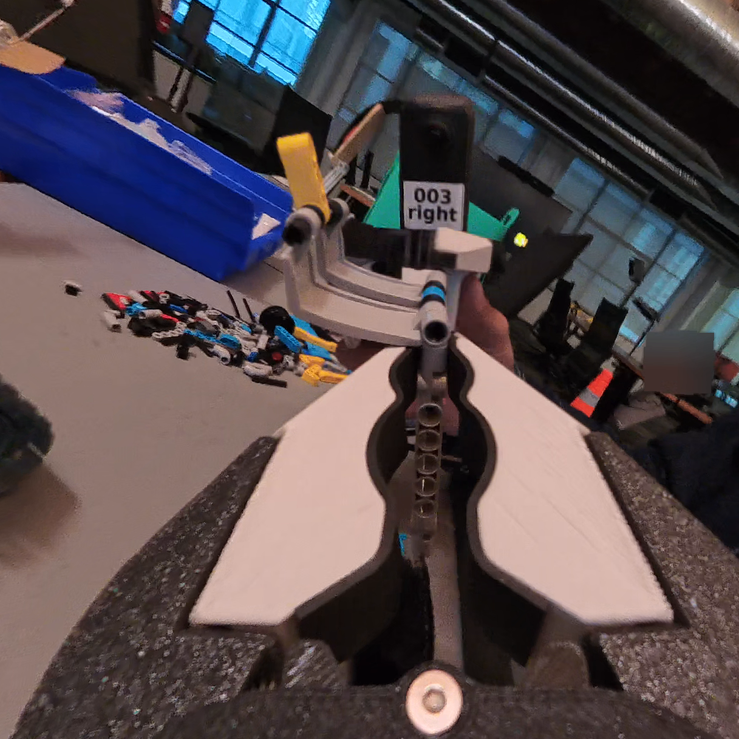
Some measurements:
Query: I need to know which is nearer the camera, the grey table at (122,432) or the surface at (441,368). Use a full sentence.
Result: In this photo, of the grey table at (122,432) and the surface at (441,368), the one closer to the camera is the surface at (441,368).
Query: Which one is closer to the lens, the small brick assembly at (356,288) or the surface at (2,517), in this image? Use a full sentence.
Result: From the camera's viewpoint, the closer of the small brick assembly at (356,288) and the surface at (2,517) is the small brick assembly at (356,288).
Query: Say which is nearer to the lens: the surface at (280,387) or the surface at (108,552). Use a full sentence.
Result: Out of the surface at (280,387) and the surface at (108,552), closest to the camera is the surface at (108,552).
